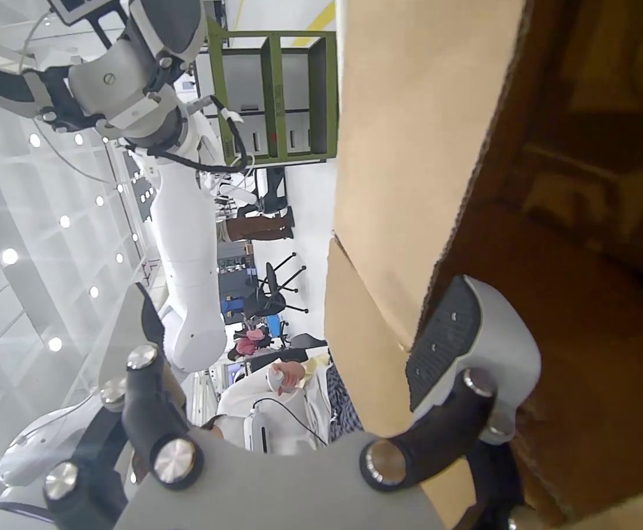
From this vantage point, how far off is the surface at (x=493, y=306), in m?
Approximately 0.085 m.
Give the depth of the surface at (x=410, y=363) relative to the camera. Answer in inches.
Approximately 4.0 in.
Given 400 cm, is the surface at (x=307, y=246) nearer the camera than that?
Yes.
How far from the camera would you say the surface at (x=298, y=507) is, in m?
Approximately 0.050 m.
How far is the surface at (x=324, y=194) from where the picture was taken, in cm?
Approximately 232.8 cm.
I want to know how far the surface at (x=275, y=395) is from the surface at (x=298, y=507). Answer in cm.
Approximately 100.7 cm.
